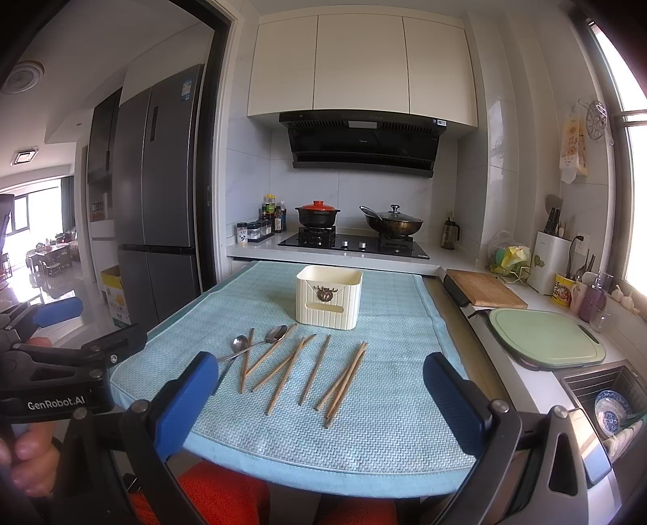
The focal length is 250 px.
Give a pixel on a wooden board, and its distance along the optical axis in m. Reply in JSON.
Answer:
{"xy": [483, 288], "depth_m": 0.705}

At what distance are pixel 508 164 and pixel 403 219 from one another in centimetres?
65.1

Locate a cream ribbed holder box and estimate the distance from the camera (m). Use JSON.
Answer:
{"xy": [328, 297], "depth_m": 0.609}

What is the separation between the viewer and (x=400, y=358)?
520mm

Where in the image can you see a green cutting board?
(544, 338)

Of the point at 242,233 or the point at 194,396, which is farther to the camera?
the point at 242,233

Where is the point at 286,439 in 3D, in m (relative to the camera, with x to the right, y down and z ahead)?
(-0.049, 0.239, 0.313)

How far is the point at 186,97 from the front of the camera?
915 mm

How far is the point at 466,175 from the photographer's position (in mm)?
1182

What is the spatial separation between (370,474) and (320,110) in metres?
1.418

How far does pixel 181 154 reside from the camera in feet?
3.383

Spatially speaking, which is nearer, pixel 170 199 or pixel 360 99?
pixel 360 99

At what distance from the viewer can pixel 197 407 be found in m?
0.086

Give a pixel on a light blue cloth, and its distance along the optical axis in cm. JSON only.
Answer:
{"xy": [388, 427], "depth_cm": 33.9}

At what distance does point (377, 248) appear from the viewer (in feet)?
4.098

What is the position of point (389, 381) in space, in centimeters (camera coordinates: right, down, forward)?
(13.7, 20.1, 45.1)

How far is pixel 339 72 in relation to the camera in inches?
38.31

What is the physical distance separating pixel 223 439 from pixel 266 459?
0.075 m

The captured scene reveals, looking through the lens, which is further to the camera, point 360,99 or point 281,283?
point 360,99

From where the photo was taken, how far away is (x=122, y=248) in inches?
53.04

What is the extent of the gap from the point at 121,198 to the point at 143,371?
147.3cm
